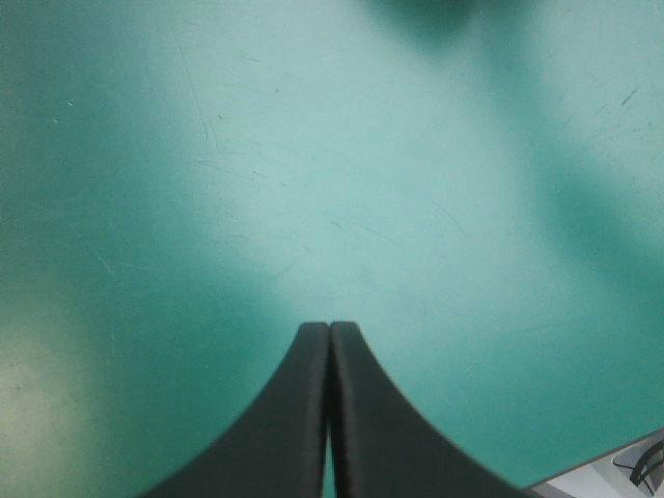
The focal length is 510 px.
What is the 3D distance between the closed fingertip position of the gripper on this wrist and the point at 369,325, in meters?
0.21

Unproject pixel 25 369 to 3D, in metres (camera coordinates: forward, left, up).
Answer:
(0.299, 0.175, -0.085)

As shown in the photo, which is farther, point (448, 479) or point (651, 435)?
point (651, 435)

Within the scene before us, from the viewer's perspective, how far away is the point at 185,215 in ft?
1.06

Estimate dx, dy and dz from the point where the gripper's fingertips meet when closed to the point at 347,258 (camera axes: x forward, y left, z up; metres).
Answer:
(0.213, -0.011, 0.008)

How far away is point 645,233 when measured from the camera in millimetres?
366

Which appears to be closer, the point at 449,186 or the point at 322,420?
the point at 322,420

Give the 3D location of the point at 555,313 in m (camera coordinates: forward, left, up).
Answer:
(0.350, -0.154, -0.061)

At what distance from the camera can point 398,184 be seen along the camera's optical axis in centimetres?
34.4

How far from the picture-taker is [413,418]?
0.256 feet

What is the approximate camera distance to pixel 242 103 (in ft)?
1.10

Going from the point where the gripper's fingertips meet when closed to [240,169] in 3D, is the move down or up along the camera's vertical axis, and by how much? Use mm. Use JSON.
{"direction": "up", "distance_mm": 66}

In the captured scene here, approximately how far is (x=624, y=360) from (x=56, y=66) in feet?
1.37

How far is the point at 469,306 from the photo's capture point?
34.2cm

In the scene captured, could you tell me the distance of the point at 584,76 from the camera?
37.3cm

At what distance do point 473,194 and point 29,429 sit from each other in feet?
1.01

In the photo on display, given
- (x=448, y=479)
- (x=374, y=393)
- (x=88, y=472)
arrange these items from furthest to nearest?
(x=88, y=472) → (x=374, y=393) → (x=448, y=479)

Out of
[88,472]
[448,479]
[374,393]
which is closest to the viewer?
[448,479]

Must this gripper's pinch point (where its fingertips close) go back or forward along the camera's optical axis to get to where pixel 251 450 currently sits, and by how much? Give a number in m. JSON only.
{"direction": "back", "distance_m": 0.051}

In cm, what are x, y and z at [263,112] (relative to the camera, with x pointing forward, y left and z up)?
(33.6, 4.2, 7.3)

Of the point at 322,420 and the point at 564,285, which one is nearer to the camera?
the point at 322,420

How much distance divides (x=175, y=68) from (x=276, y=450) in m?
0.31

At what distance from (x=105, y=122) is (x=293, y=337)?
0.18 metres

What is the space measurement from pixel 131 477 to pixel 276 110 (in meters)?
0.24

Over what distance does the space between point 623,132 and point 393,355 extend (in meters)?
0.23

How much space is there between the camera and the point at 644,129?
14.75 inches

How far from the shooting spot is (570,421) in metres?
0.34
